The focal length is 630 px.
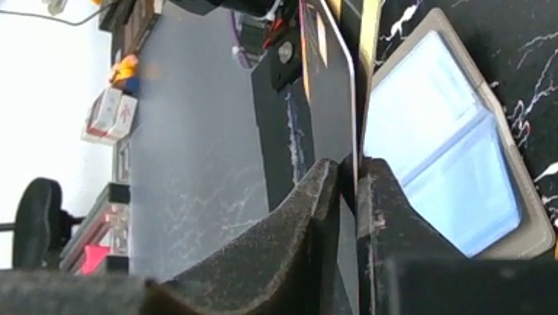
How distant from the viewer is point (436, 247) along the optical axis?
0.089 meters

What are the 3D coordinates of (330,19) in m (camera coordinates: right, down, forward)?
(0.012, -0.031, 0.139)

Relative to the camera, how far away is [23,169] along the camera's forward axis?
9.325 ft

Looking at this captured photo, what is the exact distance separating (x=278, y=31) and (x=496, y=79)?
28.3 centimetres

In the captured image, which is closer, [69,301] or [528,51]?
[69,301]

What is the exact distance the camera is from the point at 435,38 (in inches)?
14.17

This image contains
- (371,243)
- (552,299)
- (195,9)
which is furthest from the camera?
(195,9)

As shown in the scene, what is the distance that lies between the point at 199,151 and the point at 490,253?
0.462m

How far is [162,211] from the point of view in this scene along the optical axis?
81.5cm

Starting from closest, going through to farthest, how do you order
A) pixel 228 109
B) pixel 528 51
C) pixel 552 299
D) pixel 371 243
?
pixel 552 299 < pixel 371 243 < pixel 528 51 < pixel 228 109

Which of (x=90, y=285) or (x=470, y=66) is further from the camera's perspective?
(x=470, y=66)

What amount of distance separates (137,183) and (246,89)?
33.2cm

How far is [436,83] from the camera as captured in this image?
1.191 ft

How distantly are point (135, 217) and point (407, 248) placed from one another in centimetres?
84.4

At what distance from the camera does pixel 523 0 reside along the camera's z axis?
0.334m

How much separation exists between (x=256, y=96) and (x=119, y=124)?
42.6 cm

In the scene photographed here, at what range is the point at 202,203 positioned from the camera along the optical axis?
0.699m

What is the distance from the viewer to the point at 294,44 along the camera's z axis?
56.4 cm

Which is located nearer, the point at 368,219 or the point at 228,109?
the point at 368,219

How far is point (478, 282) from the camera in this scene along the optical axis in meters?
0.033

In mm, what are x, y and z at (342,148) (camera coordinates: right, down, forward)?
(15, -2, 145)

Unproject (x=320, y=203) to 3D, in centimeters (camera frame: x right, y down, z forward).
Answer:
(0.8, 0.8, 11.5)

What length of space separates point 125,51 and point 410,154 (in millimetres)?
771
